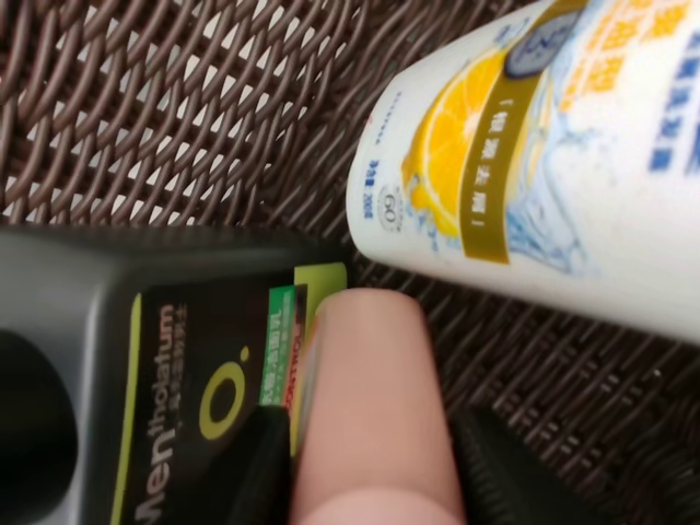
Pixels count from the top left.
How much distance separates the camera from the spot at (544,432)? -> Estimated at 20.4cm.
Please give distance of the spot at (448,289) from the spot at (370,62). -> About 7.8cm, straight-line.
Please estimate how far the spot at (544,432) lies from the spot at (459,364). -> Around 3.2cm, point to point.
